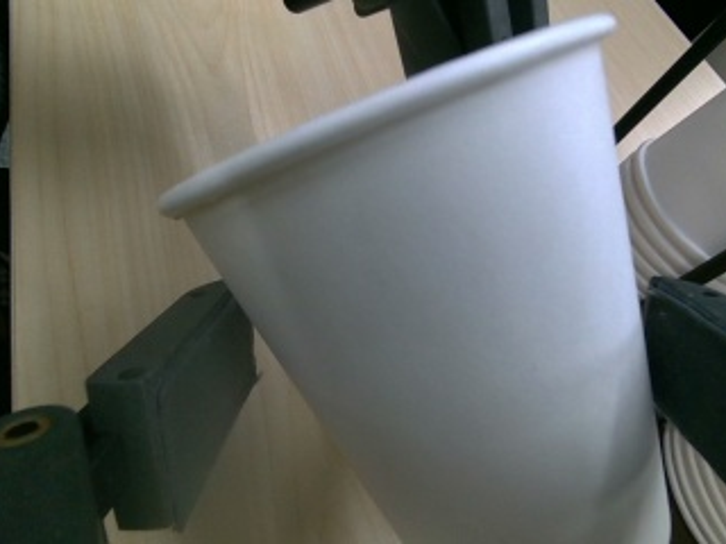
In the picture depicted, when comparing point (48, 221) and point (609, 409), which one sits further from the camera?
point (48, 221)

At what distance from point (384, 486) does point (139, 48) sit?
0.199 meters

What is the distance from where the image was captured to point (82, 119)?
0.181m

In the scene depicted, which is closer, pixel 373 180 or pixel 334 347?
pixel 373 180

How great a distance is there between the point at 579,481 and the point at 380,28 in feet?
0.899

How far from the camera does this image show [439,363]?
0.063 meters

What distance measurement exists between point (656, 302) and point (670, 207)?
0.104 m

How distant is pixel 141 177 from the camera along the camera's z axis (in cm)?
17.7

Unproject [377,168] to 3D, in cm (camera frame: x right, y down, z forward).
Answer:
(0.2, -1.1, 5.3)

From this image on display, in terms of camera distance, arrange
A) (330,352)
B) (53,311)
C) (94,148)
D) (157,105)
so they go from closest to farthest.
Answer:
(330,352) → (53,311) → (94,148) → (157,105)

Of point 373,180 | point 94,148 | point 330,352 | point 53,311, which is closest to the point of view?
point 373,180

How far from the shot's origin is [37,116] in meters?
0.175

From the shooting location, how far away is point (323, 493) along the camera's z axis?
0.467 feet

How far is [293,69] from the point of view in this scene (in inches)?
9.35

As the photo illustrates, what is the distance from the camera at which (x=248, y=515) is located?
13.4 centimetres

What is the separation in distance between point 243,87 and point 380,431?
18.3 centimetres

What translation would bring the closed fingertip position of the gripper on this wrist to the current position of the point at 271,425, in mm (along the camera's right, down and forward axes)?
(-45, 37, 36)

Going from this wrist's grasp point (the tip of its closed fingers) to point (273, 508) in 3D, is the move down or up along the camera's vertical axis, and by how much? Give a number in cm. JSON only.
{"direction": "down", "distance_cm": 5.6}

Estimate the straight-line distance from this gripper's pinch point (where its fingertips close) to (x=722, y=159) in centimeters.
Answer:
11.9

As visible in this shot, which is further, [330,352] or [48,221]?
[48,221]

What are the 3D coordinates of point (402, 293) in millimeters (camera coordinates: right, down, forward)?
(5, 3, 59)

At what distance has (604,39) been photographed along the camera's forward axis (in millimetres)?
411

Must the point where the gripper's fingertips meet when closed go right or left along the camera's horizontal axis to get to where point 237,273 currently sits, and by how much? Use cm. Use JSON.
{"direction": "left", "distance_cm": 3.5}

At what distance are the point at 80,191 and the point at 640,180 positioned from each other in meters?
0.198

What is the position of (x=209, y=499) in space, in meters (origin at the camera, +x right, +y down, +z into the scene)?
(-0.040, 0.060, 0.133)

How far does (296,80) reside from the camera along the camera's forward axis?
0.234 metres

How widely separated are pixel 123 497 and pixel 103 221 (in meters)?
0.118
